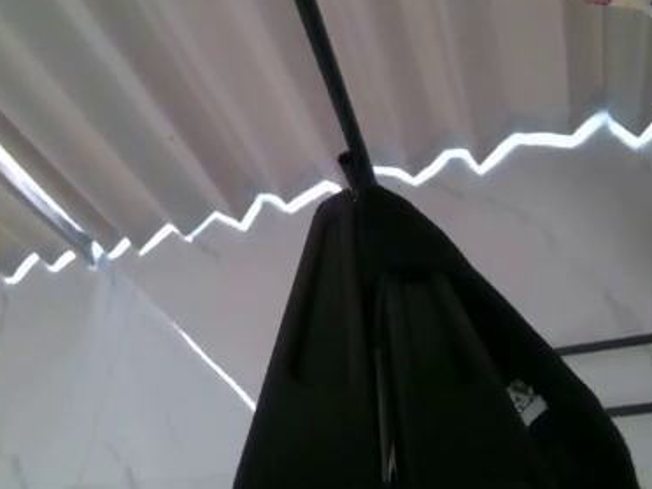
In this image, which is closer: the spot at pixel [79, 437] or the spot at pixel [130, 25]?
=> the spot at pixel [130, 25]
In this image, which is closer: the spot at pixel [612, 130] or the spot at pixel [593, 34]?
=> the spot at pixel [593, 34]
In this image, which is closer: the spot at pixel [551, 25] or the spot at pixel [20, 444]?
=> the spot at pixel [551, 25]
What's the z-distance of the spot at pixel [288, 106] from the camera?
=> 1.46m
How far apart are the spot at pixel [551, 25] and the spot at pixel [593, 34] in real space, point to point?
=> 0.11m
